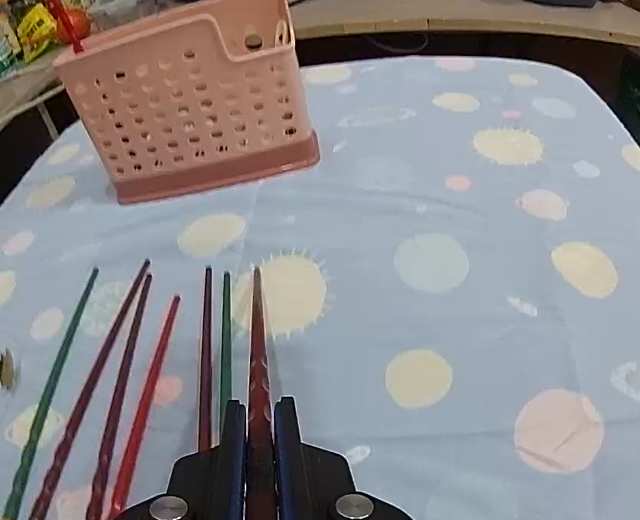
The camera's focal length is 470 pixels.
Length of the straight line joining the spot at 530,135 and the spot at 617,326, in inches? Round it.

Approximately 8 inches.

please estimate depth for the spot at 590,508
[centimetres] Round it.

Close to 17 centimetres.

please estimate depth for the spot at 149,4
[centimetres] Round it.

Estimated at 77 centimetres.

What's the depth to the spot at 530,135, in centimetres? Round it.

Roughly 39 centimetres.

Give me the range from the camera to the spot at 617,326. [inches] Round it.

Maybe 9 inches.

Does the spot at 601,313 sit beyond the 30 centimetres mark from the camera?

no

